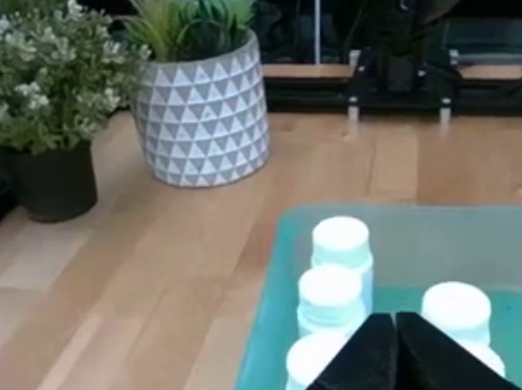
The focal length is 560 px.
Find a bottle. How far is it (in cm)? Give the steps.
Position in the image: (329, 287)
Edges: (299, 301), (362, 301)
Size in pixels = 362 - 299 = 63 px
Actual size ≈ 3.5 cm
Distance = focal length * actual size / size in pixels = 560 * 3.5 / 63 = 31.1 cm
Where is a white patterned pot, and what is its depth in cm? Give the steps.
Position in the image: (199, 106)
Edges: (140, 133), (265, 102)
Size in pixels = sqrt((265 - 140)^2 + (133 - 102)^2) = 129 px
Actual size ≈ 12.4 cm
Distance = focal length * actual size / size in pixels = 560 * 12.4 / 129 = 53.8 cm
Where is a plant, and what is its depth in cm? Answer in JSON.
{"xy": [6, 75], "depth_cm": 39.6}
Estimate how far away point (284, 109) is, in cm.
70.8
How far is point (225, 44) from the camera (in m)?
0.503
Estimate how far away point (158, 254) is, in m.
0.471
